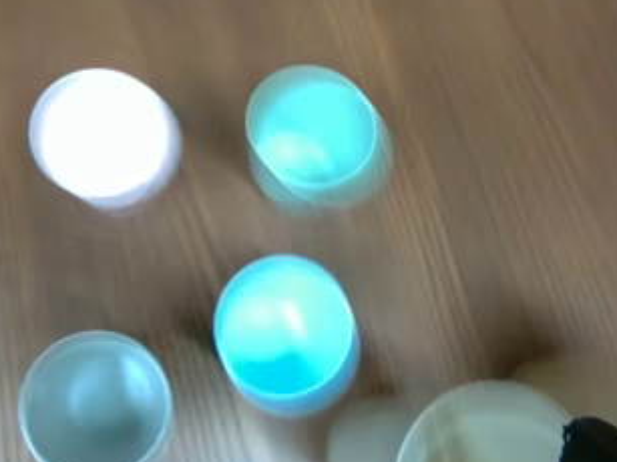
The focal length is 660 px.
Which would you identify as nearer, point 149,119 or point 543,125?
point 149,119

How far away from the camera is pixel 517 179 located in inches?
19.73

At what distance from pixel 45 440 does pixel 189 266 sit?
0.141 meters

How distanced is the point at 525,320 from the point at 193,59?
0.303 m

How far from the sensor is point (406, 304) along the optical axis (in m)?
0.465

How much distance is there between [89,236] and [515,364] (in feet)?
1.009

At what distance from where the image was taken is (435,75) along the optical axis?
0.505m

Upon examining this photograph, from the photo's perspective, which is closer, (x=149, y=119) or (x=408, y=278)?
(x=149, y=119)

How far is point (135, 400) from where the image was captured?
400mm

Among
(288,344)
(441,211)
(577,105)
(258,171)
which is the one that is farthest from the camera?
(577,105)

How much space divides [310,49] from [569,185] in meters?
0.220

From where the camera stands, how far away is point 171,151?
43.8 centimetres

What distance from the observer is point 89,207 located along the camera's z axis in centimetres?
43.5

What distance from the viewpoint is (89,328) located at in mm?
419

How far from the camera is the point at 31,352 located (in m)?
0.410

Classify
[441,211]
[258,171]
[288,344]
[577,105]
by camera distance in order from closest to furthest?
[288,344]
[258,171]
[441,211]
[577,105]

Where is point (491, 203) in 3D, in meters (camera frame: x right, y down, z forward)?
(0.132, -0.021, 0.493)

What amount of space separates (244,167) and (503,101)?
208mm

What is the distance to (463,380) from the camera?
1.519 ft

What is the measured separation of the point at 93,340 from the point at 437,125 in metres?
0.290

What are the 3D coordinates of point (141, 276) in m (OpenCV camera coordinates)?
(-0.113, 0.030, 0.433)

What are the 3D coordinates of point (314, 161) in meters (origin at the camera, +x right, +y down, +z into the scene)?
(0.003, -0.046, 0.429)

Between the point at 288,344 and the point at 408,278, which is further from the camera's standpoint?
the point at 408,278
